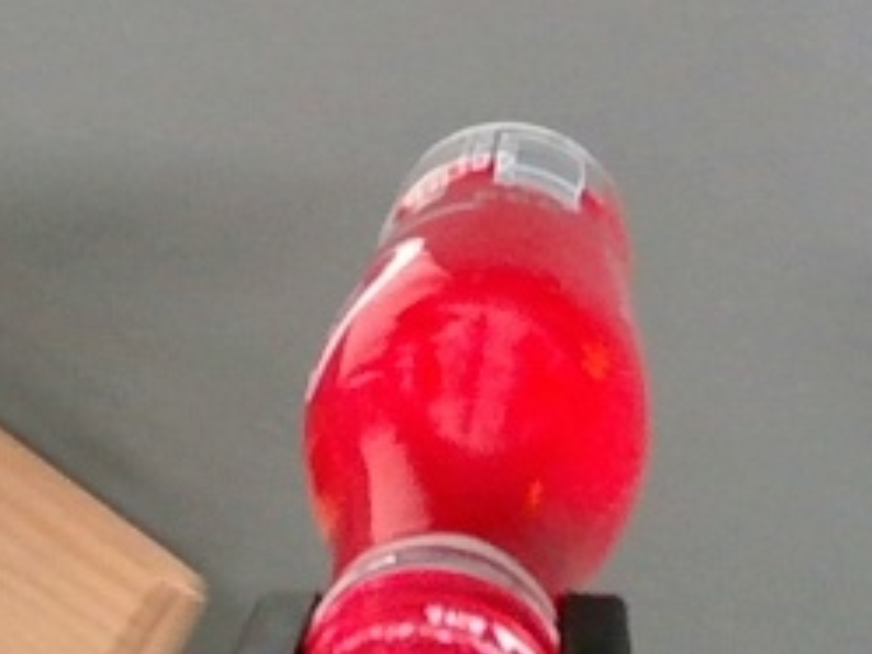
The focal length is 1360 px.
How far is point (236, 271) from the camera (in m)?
0.59
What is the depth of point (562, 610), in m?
0.14
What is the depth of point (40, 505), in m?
0.59
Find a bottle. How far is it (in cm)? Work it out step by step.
Location: (478, 386)
Edge pixels: (312, 493), (627, 507)
Apparent size = √((627 − 312)² + (507 − 493)²) = 315 px
Physical size ≈ 4.2 cm
Distance = focal length × physical size ÷ apparent size = 1360 × 4.2 ÷ 315 = 18.1 cm
